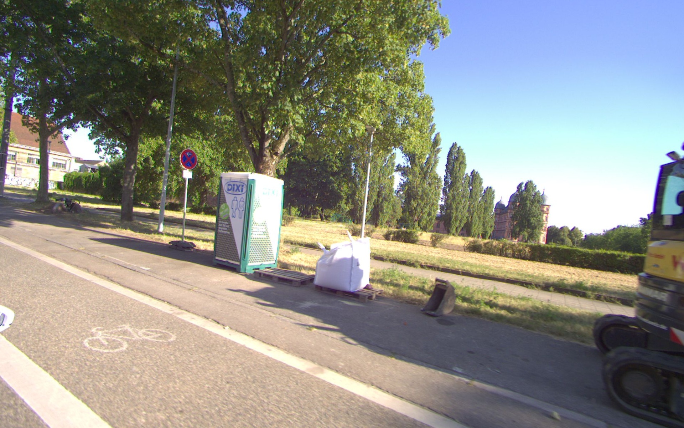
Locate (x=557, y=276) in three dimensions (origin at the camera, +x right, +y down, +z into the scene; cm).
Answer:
(717, 171, 1177)

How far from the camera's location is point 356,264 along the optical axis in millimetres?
6872

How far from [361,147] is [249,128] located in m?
5.21

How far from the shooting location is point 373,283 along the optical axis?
8.21 m

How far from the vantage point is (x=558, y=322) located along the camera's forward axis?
21.1 ft

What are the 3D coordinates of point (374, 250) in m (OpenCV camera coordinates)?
(1.23, 1.02, 13.84)

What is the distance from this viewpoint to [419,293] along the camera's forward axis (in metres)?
7.61

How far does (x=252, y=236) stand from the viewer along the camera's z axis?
27.1 ft

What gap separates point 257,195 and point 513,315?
234 inches

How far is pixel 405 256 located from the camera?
41.9 feet

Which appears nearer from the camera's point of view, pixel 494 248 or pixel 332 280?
pixel 332 280

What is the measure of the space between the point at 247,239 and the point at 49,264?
393 cm

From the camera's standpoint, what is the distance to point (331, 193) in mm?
60324

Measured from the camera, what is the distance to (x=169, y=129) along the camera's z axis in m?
13.6

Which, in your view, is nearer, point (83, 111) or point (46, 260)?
point (46, 260)

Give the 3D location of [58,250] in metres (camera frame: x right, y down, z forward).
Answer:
(-7.06, 0.65, 8.71)

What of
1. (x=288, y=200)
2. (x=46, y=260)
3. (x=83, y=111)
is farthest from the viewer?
(x=288, y=200)

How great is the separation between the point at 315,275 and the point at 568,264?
13569 mm

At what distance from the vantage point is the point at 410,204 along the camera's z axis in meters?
76.8

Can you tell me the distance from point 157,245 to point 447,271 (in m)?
9.33

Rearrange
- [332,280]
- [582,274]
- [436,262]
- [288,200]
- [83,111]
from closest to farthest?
[332,280], [436,262], [582,274], [83,111], [288,200]

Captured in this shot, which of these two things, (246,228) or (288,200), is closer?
(246,228)

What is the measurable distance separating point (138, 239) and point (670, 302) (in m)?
13.5
